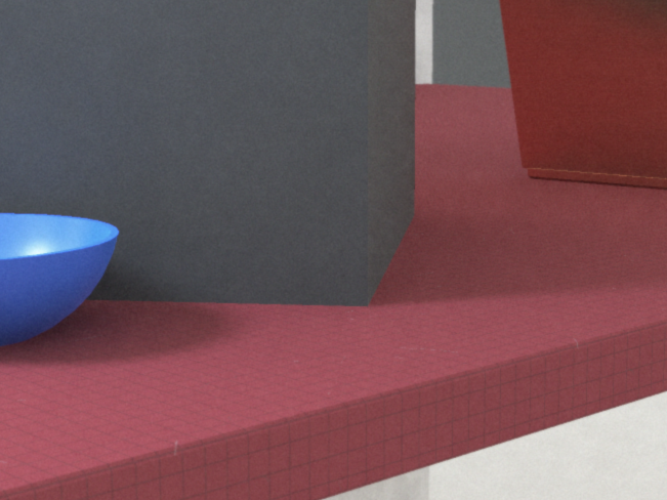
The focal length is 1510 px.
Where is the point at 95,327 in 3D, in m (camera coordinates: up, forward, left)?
(-0.030, 0.590, 0.093)

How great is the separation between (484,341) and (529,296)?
88 millimetres

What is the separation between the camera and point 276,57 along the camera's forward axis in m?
0.615

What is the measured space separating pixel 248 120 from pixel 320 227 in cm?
5.3

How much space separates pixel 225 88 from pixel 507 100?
3.874 feet

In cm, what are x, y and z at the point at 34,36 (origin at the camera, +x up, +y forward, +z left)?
(8.9, 62.6, 12.4)

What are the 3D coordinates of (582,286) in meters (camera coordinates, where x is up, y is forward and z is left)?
(-0.016, 0.669, -0.109)

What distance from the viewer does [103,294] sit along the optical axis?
2.103 ft

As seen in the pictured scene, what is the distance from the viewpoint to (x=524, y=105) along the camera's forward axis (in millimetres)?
1024

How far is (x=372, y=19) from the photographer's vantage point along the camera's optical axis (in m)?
0.625

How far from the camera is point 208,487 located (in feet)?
1.457

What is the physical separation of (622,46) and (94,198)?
17.49 inches

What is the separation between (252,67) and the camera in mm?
617

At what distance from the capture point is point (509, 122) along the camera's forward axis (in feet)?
4.875

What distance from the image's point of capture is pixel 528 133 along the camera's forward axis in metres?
1.031

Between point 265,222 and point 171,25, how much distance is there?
0.294ft

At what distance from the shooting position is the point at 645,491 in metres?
2.853
